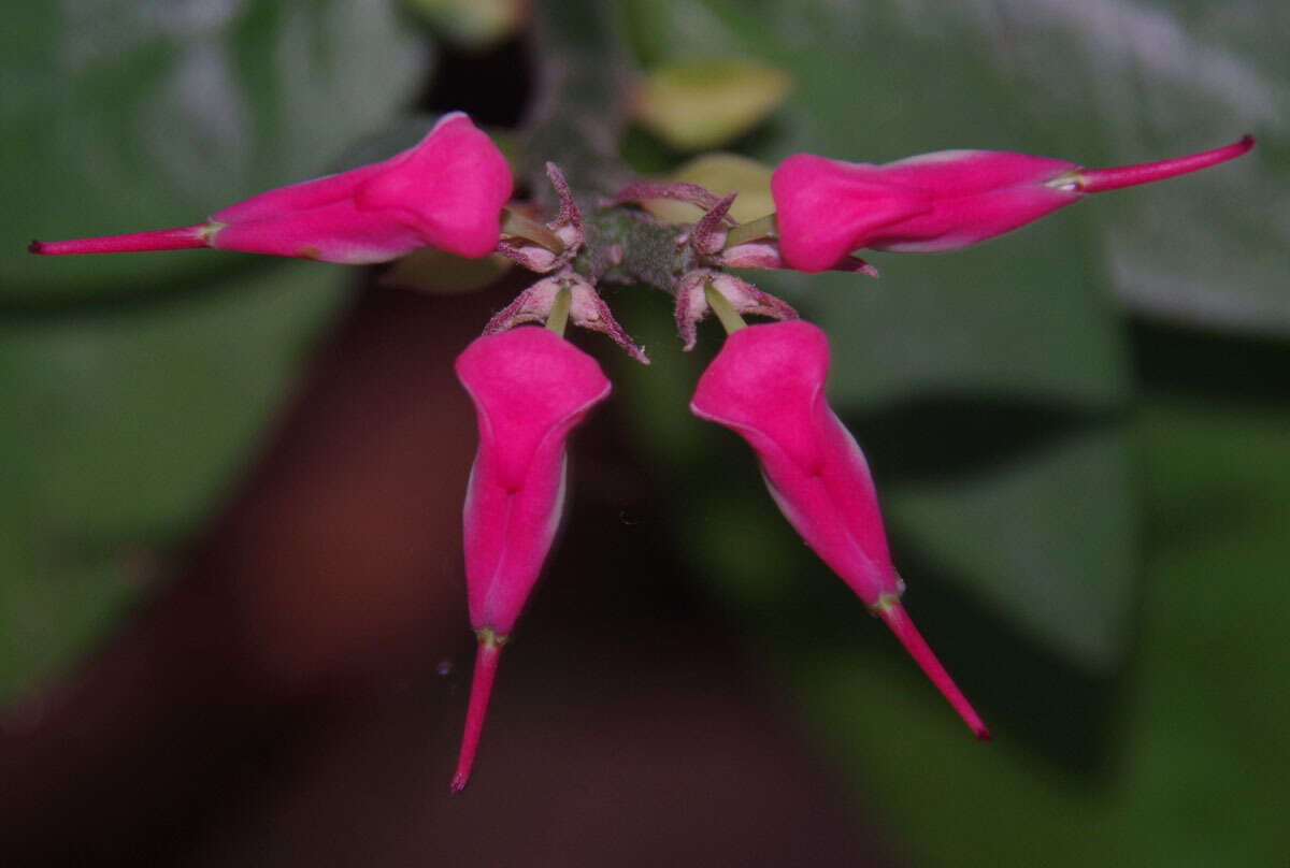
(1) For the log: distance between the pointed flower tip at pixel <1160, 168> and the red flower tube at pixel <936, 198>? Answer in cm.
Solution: 0.8 cm
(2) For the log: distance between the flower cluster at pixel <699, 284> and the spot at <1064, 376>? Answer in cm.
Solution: 4.0 cm
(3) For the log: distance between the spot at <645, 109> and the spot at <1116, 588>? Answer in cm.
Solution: 3.5 cm
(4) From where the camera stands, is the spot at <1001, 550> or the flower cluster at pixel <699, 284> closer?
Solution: the flower cluster at pixel <699, 284>
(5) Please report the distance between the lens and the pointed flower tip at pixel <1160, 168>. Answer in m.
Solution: 0.067 m
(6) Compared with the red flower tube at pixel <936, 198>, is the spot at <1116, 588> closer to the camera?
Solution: no
